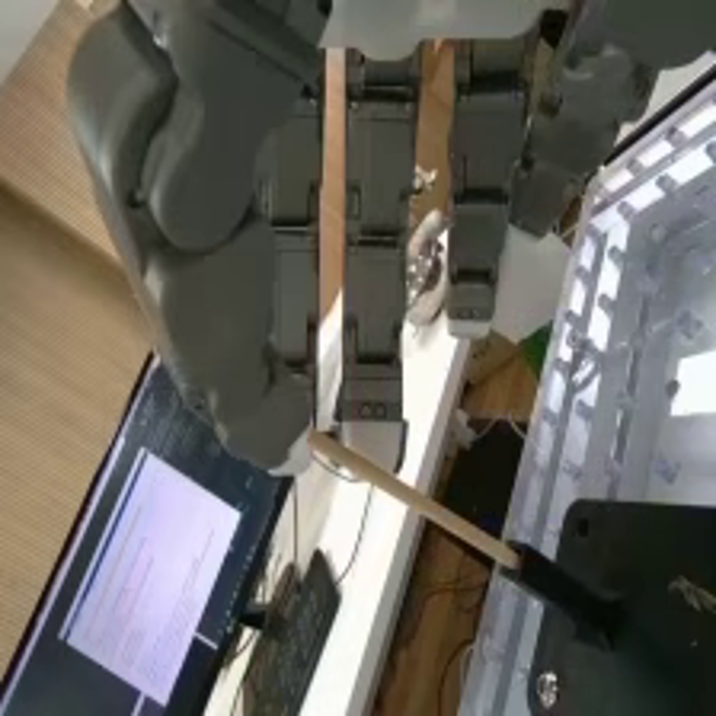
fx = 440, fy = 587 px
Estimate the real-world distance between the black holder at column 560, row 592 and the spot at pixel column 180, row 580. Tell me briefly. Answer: Roughly 789 mm in a straight line.
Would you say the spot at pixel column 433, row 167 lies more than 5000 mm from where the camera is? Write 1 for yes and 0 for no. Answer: 0
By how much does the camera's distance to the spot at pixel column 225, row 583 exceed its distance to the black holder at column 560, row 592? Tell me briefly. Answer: Around 642 mm deeper.
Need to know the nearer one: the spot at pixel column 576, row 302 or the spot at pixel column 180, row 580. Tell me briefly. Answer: The spot at pixel column 576, row 302 is in front.
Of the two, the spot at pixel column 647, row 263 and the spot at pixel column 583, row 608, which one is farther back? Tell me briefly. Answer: Looks like the spot at pixel column 647, row 263.
